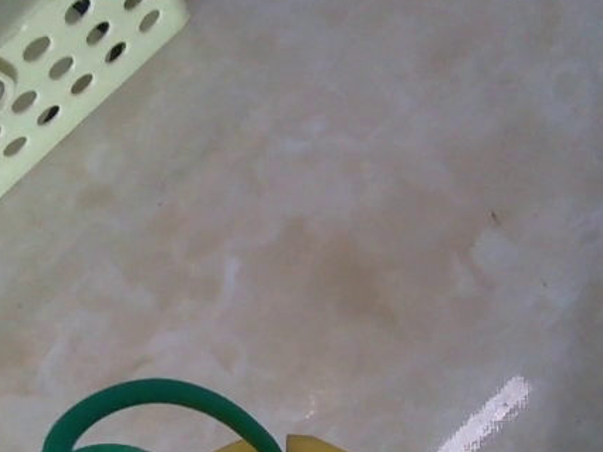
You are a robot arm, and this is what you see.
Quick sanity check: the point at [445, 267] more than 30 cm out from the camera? No
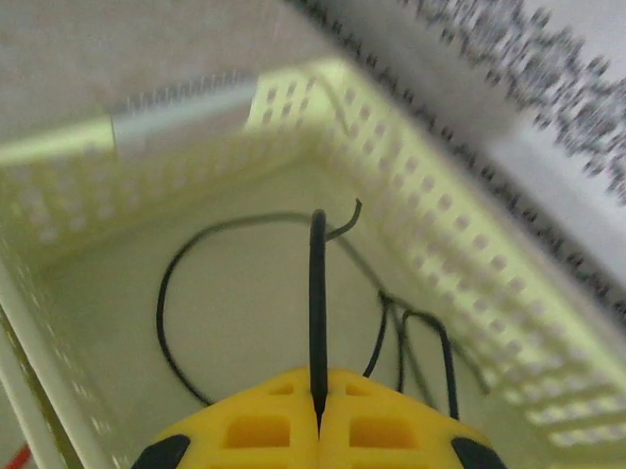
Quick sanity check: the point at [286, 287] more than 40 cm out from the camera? No
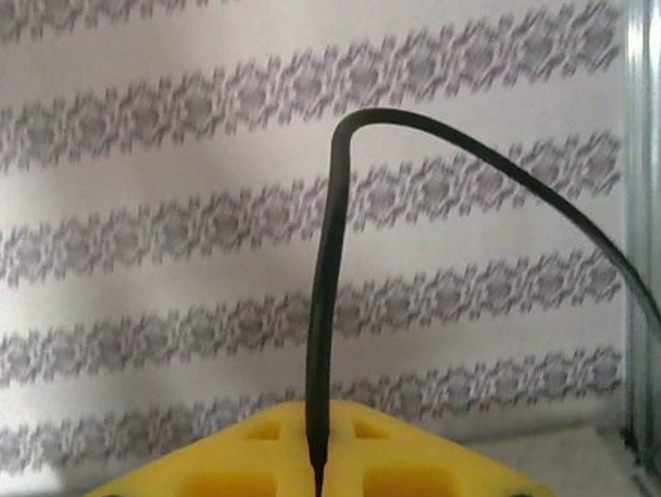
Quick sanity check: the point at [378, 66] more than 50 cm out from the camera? Yes
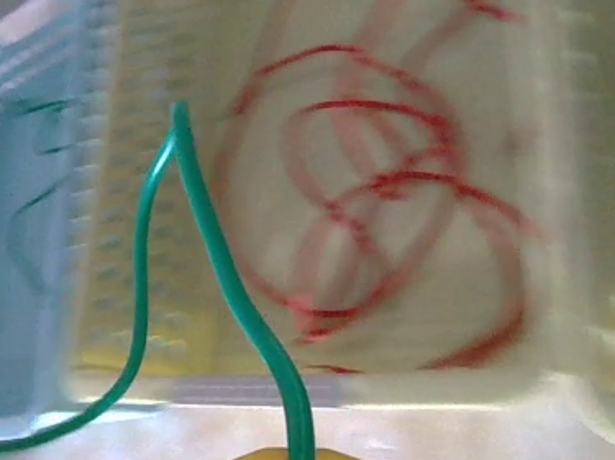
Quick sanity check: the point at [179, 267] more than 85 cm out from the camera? No
